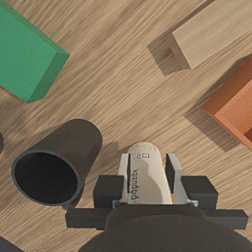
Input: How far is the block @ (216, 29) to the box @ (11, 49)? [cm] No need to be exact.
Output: 21 centimeters.
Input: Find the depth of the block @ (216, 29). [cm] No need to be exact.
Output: 15 centimeters.
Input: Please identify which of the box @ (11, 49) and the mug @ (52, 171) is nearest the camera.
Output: The box.
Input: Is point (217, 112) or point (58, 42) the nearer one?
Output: Point (217, 112).
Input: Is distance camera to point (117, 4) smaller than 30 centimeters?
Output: Yes.
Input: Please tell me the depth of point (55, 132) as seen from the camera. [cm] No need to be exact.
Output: 18 centimeters.
